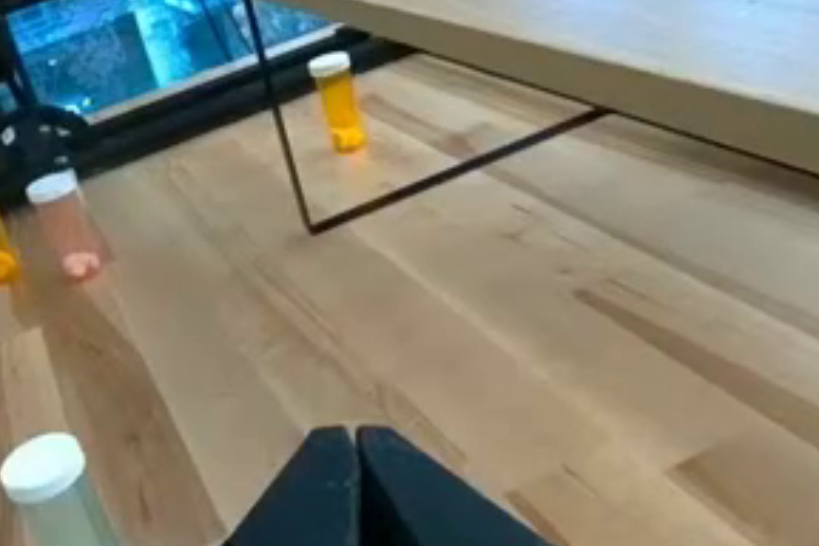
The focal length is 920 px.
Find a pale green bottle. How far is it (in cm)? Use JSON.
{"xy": [55, 516], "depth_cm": 28.8}
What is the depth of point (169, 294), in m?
0.506
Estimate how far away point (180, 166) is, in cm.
68.2
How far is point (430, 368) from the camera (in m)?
0.386
